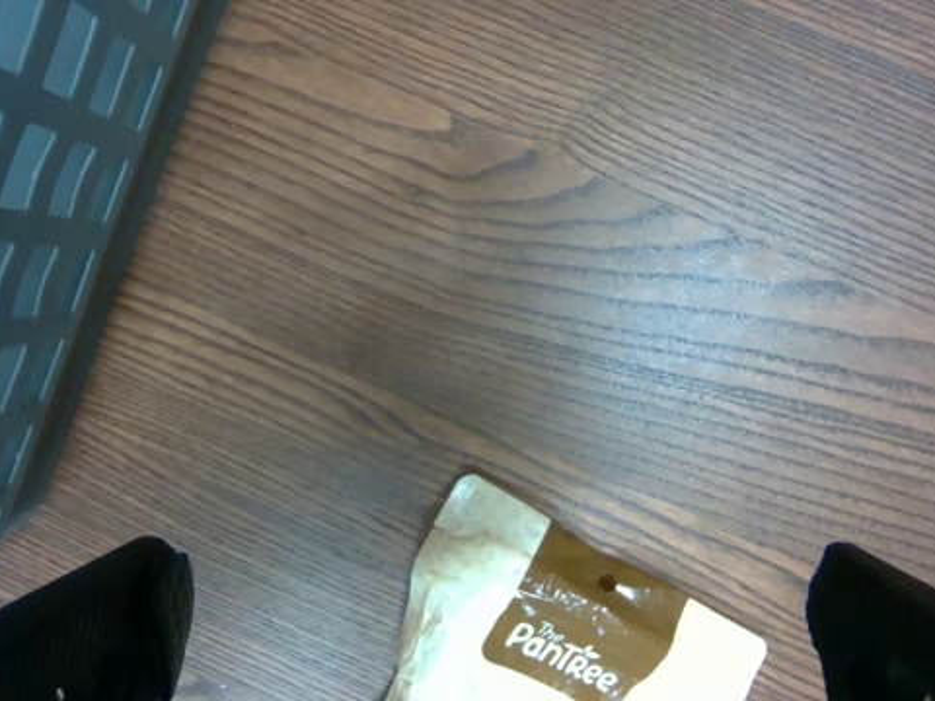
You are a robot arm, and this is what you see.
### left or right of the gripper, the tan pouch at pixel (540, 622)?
right

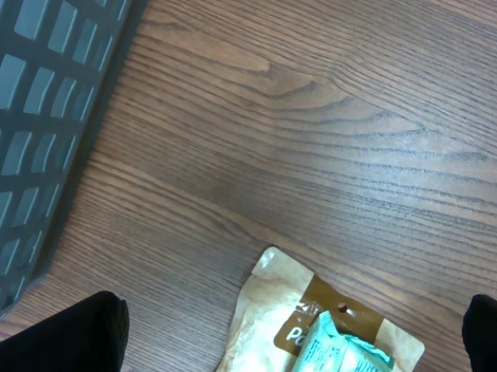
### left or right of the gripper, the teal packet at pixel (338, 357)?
right

